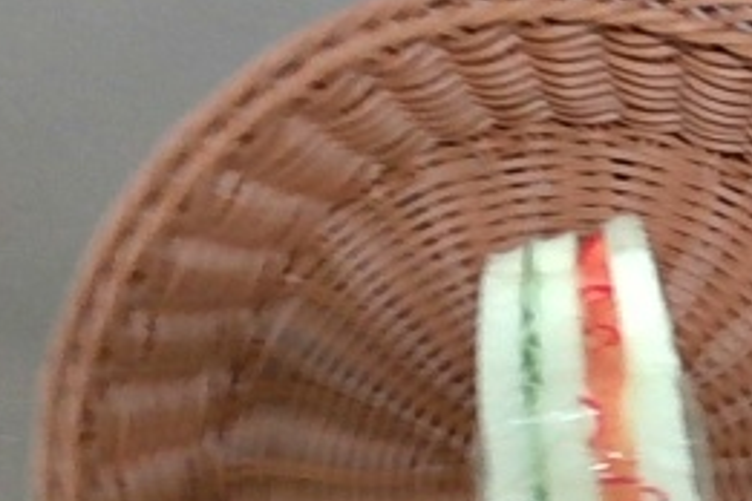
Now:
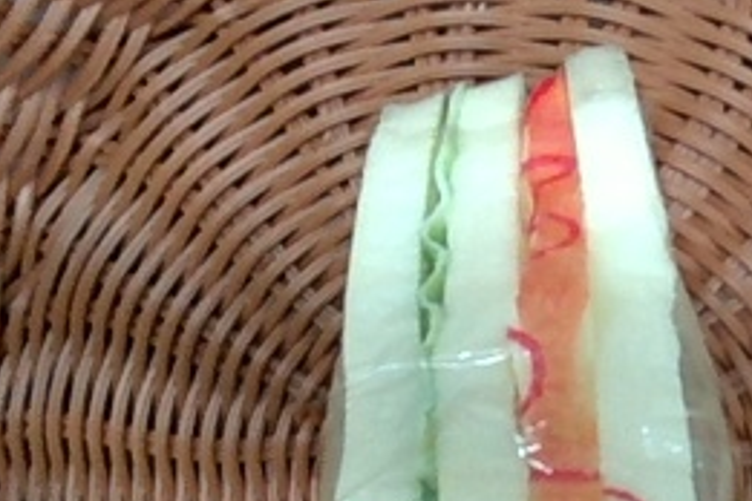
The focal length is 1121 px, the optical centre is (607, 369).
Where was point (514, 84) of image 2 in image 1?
[570, 240]
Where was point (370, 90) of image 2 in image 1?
[475, 240]
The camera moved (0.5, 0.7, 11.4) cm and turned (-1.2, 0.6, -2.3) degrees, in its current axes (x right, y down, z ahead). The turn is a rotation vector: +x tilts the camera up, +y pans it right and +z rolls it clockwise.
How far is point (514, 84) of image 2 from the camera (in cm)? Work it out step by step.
Match in image 1: (570, 240)
Lens distortion: small
With the camera's turn undone = (570, 240) rotated by (1.2, -0.6, 2.3) degrees = (564, 214)
Shift in y = 214 - 84 = 130 px
Pixels from centre = 214 - 369 = -155 px
Depth = (focal length * move down - pixels from centre * move ahead) / shift = (1121 * 0.7 - (-155) * 11.4) / 130 = (784.7 - (-1767)) / 130 = 2551.7 / 130 = 19.6 cm
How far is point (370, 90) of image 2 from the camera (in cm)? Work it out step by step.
Match in image 1: (475, 240)
Lens distortion: small
With the camera's turn undone = (475, 240) rotated by (1.2, -0.6, 2.3) degrees = (468, 211)
Shift in y = 211 - 90 = 121 px
Pixels from centre = 211 - 369 = -158 px
Depth = (focal length * move down - pixels from centre * move ahead) / shift = (1121 * 0.7 - (-158) * 11.4) / 121 = (784.7 - (-1801.2)) / 121 = 2585.9 / 121 = 21.4 cm
